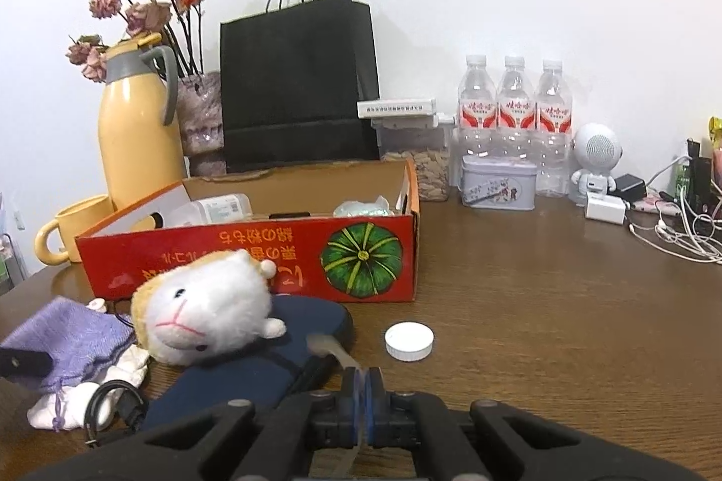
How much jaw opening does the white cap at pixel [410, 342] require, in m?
0.030 meters

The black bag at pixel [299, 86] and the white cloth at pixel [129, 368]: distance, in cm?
47.2 centimeters

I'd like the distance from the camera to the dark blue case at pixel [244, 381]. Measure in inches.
6.8 inches

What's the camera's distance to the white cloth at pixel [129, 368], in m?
0.207 meters

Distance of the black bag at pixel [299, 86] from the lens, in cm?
50.8 centimeters

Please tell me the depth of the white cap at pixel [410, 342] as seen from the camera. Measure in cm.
22.8 centimeters

